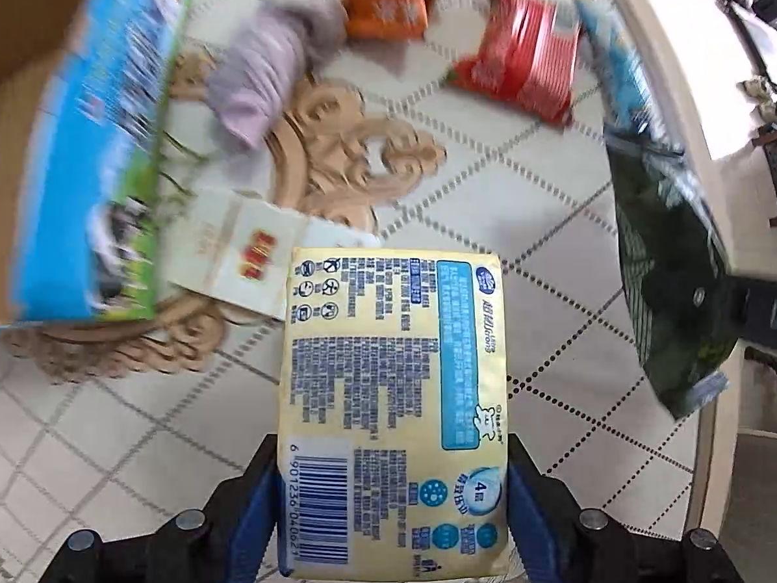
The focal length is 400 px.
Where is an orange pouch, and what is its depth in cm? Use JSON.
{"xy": [393, 1], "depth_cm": 17.1}
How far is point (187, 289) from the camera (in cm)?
20.6
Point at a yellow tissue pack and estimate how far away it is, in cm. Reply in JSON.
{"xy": [394, 407], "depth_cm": 9.9}
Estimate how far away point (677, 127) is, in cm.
22.5
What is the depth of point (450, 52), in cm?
21.1
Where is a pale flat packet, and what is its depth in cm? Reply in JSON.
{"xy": [243, 258], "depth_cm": 20.7}
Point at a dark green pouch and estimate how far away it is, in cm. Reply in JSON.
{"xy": [669, 277], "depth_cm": 14.3}
